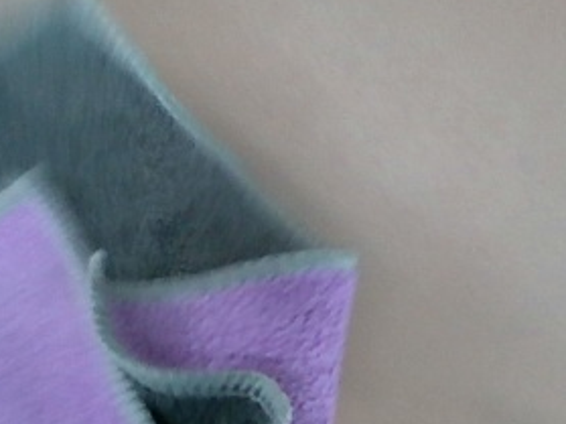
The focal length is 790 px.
**Question:** Give me the depth of the towel at (7,368). A rough figure will do.
**Answer:** 0.20 m

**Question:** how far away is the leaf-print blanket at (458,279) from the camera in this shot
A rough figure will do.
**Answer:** leaf-print blanket not visible

**Question:** Can you tell me whether the surface at (47,325) or the surface at (287,27) is closer to the camera?
**Answer:** the surface at (47,325)

